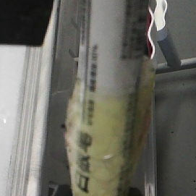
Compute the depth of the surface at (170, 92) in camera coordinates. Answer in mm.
1152 mm.
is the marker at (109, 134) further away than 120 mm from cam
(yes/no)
No.
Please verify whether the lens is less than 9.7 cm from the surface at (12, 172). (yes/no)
No.
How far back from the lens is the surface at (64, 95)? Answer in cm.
23.3 cm.
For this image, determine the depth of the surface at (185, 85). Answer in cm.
114.2 cm.
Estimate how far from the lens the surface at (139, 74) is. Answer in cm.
7.5 cm.
